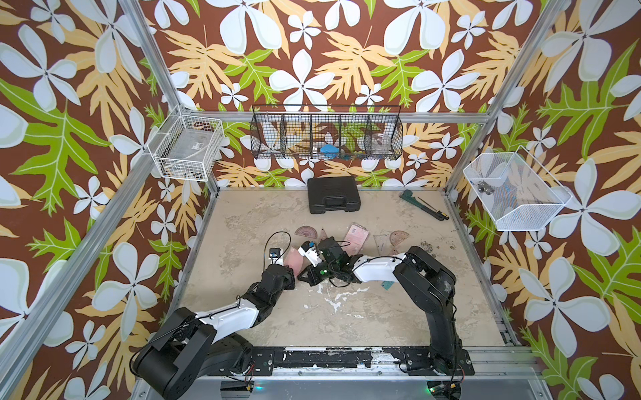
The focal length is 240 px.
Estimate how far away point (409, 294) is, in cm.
55.4
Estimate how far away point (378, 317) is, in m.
0.848
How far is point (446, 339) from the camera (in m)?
0.595
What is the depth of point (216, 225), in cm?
109.5
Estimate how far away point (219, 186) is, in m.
1.264
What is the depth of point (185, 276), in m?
0.987
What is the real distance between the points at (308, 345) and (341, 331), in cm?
11.9
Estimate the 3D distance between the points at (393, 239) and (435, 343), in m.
0.470
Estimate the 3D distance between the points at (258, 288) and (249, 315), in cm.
10.4
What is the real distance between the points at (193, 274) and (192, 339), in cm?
58.8
